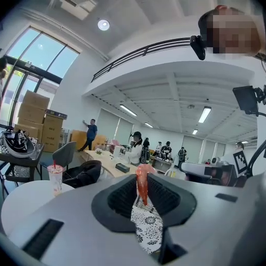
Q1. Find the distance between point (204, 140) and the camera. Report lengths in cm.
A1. Approx. 354.2 cm

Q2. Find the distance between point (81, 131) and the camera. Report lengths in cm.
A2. Approx. 349.5 cm

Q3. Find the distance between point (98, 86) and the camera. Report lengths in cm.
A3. Approx. 223.7 cm

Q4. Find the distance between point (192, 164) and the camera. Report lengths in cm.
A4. Approx. 14.4 cm

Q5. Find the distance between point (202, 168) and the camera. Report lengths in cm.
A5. Approx. 12.3 cm

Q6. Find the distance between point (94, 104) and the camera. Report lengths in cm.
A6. Approx. 389.0 cm

